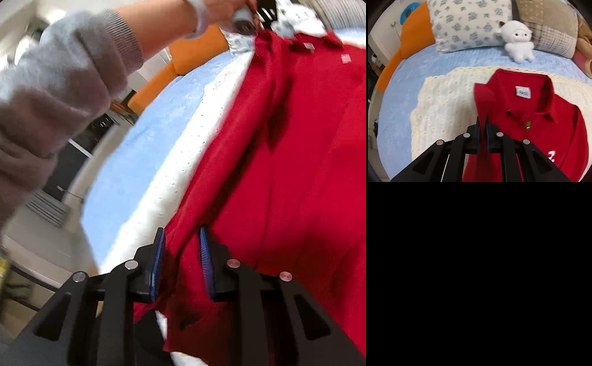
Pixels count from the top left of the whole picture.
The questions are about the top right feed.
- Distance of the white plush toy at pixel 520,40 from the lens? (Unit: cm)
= 23.3
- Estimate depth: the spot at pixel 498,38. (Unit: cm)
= 28.0
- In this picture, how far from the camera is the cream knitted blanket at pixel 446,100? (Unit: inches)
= 9.8
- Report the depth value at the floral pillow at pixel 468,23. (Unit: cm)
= 23.4
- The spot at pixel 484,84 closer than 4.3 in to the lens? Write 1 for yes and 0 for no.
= 0
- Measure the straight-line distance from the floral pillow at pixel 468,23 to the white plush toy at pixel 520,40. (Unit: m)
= 0.197
